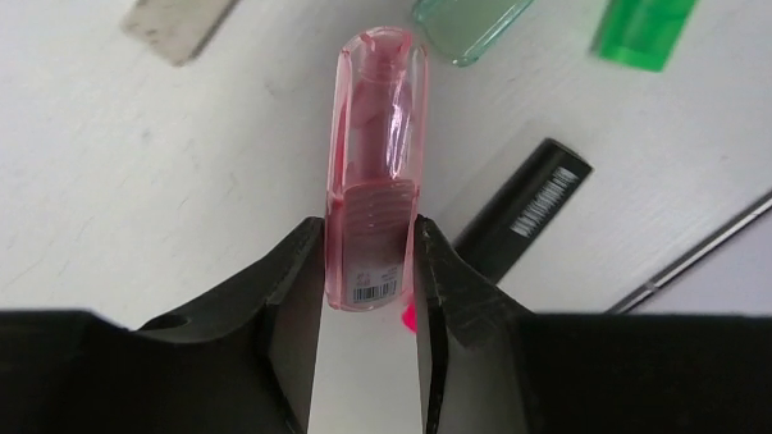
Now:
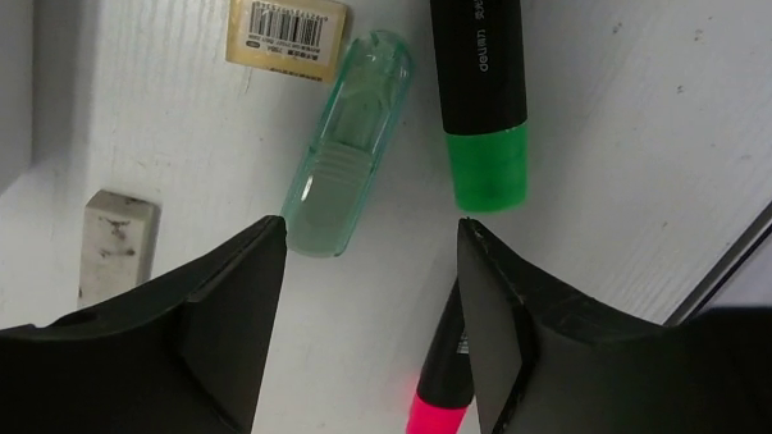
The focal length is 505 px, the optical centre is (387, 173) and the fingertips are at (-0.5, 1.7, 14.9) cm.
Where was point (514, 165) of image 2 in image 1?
[677, 24]
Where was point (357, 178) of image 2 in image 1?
out of view
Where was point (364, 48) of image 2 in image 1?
out of view
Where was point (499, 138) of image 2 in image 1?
out of view
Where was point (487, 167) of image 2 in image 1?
[657, 14]
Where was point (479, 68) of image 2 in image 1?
out of view
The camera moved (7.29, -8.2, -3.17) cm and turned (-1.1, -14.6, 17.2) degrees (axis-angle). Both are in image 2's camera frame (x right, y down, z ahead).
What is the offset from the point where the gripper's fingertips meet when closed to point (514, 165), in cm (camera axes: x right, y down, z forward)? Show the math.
Same point in image 1: (677, 24)
Lens distortion: small
Without the rotation = (677, 24) rotated by (1.1, 14.6, -17.2) degrees = (806, -135)
Shift in y = -135 - 165 = -300 px
Pixels from centre = -135 - 173 = -308 px
Depth = (focal length · move down - pixels from centre · move ahead) / shift = (505 · (-8.2) - (-308) · (-3.17)) / (-300) = (-4141 - 976.36) / (-300) = -5117.36 / (-300) = 17.1 cm
Right of the camera = (x - centre x) · depth / focal length = (514 - 387) · 17.1 / 505 = 4.3 cm
Down from the camera = (y - centre y) · depth / focal length = (165 - 173) · 17.1 / 505 = -0.3 cm
Offset = (right, down, depth) - fingertips = (4.3, -0.3, 17.1) - (-0.5, 1.7, 14.9) = (4.8, -2.0, 2.2) cm
Is that point where the fingertips would close? no
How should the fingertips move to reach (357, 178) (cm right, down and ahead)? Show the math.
Same point in image 1: out of view, so can't triangulate
Estimated depth ≈ 17.0 cm
Right of the camera = (x - centre x) · depth / focal length = (357 - 387) · 17.0 / 505 = -1.0 cm
Down from the camera = (y - centre y) · depth / focal length = (178 - 173) · 17.0 / 505 = 0.2 cm
Offset = (right, down, depth) - fingertips = (-1.0, 0.2, 17.0) - (-0.5, 1.7, 14.9) = (-0.5, -1.5, 2.1) cm
Is that point where the fingertips would close? no
